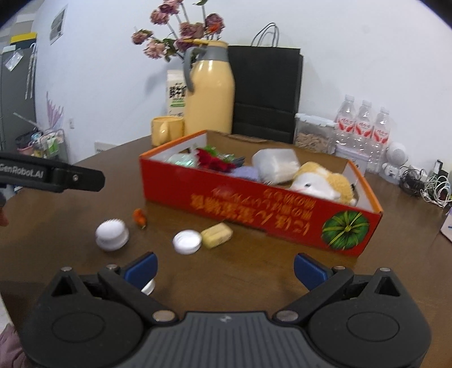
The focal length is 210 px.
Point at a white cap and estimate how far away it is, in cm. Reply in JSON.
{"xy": [186, 242], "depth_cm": 23.0}
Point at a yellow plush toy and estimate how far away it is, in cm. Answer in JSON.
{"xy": [313, 179], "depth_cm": 26.5}
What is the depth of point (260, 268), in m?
0.216
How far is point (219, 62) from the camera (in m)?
0.470
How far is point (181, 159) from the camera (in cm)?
31.6
